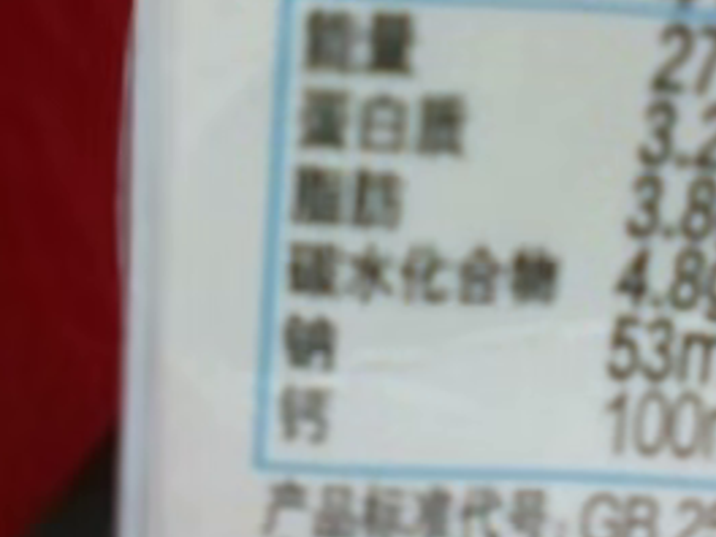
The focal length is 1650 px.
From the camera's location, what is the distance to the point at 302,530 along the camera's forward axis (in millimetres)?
76

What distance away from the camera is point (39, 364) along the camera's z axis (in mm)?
376

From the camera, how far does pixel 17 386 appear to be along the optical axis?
37.7cm

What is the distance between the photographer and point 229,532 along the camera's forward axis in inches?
3.01

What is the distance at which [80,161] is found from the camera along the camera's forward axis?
37.6cm

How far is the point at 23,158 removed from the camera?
38.0cm

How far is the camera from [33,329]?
37.7 cm

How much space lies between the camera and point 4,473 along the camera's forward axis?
1.236 feet
